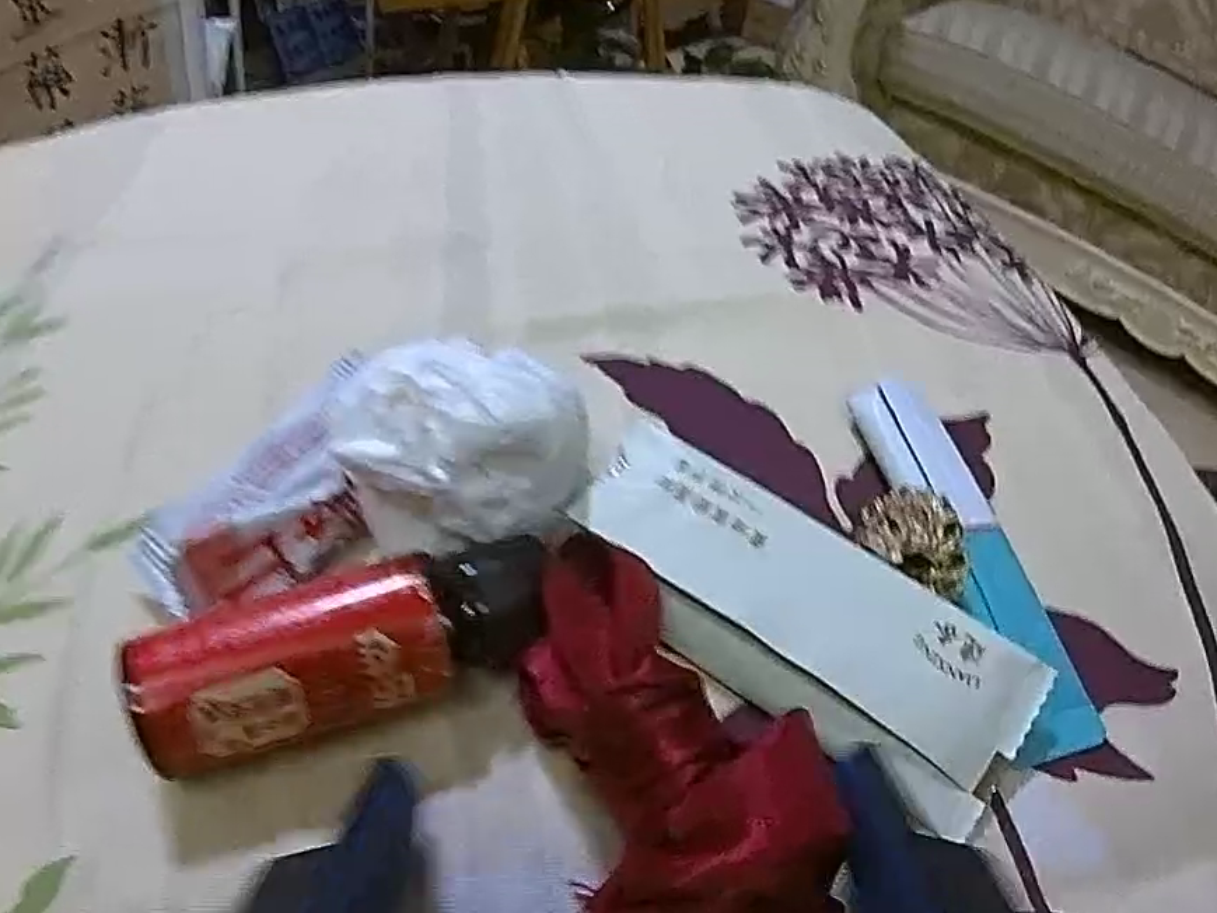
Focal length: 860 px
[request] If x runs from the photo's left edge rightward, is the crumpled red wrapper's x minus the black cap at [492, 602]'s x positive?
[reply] Yes
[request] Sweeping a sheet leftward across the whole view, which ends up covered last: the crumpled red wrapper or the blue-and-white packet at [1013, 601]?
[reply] The crumpled red wrapper
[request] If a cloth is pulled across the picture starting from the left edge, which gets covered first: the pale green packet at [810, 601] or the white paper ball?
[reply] The white paper ball
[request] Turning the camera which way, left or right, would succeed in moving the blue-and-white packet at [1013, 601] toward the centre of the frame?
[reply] Right
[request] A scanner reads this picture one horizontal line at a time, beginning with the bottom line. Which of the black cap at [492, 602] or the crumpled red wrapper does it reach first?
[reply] The crumpled red wrapper
